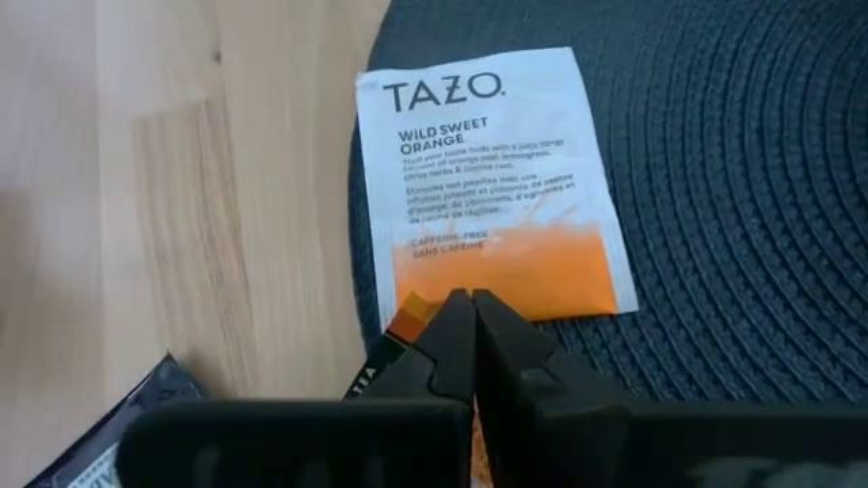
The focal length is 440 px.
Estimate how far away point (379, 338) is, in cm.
11.6
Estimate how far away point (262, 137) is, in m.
0.142
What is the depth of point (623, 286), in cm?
11.4
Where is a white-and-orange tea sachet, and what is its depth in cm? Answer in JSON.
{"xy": [491, 182], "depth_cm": 12.4}
